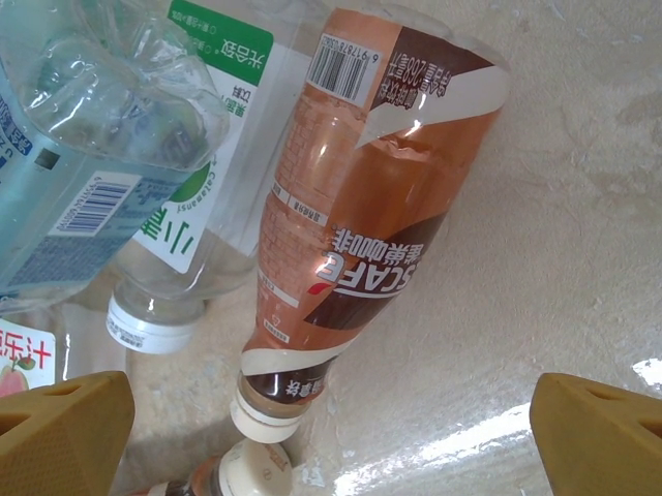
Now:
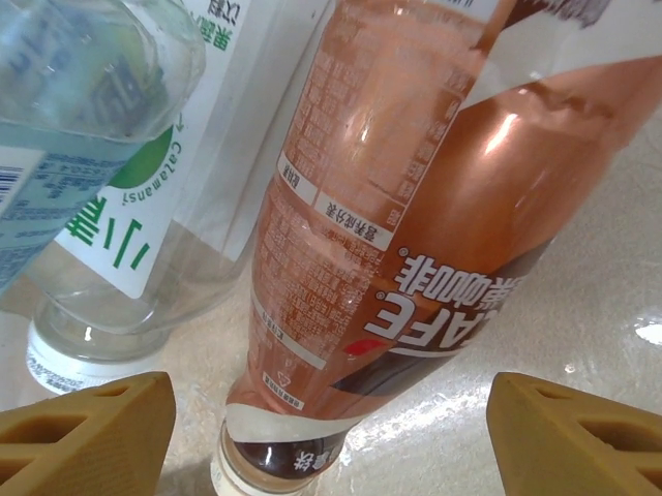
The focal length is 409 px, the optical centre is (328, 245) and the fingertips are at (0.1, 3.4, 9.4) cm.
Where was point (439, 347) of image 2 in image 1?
[365, 289]
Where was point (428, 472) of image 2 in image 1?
[392, 417]
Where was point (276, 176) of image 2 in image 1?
[270, 190]
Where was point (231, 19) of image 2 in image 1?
[245, 99]
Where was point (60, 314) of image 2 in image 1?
[132, 289]
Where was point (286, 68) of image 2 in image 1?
[280, 125]
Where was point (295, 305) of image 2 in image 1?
[279, 265]
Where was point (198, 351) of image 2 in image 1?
[224, 329]
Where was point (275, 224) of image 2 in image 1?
[268, 217]
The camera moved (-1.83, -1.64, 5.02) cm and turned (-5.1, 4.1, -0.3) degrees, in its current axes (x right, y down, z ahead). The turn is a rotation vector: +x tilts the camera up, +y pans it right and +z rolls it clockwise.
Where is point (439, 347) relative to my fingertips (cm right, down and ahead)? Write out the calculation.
In image 1: (365, 289)
Lens distortion: small
Corrected for the turn = (365, 289) rotated by (5.1, -4.1, 0.3) degrees = (335, 252)
Parallax in x = 335 - 439 = -104 px
Pixels from centre = 335 - 328 = 7 px
Depth = (focal length * move right - pixels from centre * move ahead) / parallax = (409 * (-1.83) - 7 * 5.02) / (-104) = (-748.47 - 35.14) / (-104) = -783.61 / (-104) = 7.5 cm
Right of the camera = (x - centre x) * depth / focal length = (439 - 328) * 7.5 / 409 = 2.0 cm
Down from the camera = (y - centre y) * depth / focal length = (347 - 245) * 7.5 / 409 = 1.9 cm
Offset = (right, down, depth) - fingertips = (2.0, 1.9, 7.5) - (0.1, 3.4, 9.4) = (1.9, -1.5, -1.9) cm
Between the fingers? no
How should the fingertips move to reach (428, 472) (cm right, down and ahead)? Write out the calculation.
In image 1: (392, 417)
Lens distortion: small
Corrected for the turn = (392, 417) rotated by (5.1, -4.1, 0.3) degrees = (360, 375)
Parallax in y = 375 - 472 = -97 px
Pixels from centre = 375 - 245 = 130 px
Depth = (focal length * move down - pixels from centre * move ahead) / parallax = (409 * (-1.64) - 130 * 5.02) / (-97) = (-670.76 - 652.6) / (-97) = -1323.36 / (-97) = 13.6 cm
Right of the camera = (x - centre x) * depth / focal length = (428 - 328) * 13.6 / 409 = 3.3 cm
Down from the camera = (y - centre y) * depth / focal length = (472 - 245) * 13.6 / 409 = 7.5 cm
Offset = (right, down, depth) - fingertips = (3.3, 7.5, 13.6) - (0.1, 3.4, 9.4) = (3.2, 4.1, 4.2) cm
Between the fingers? no
